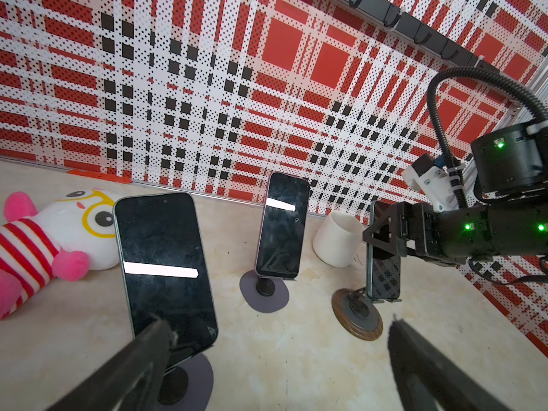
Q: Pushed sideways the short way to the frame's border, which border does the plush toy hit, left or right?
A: left
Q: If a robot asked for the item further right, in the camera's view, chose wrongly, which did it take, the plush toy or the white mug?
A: the plush toy
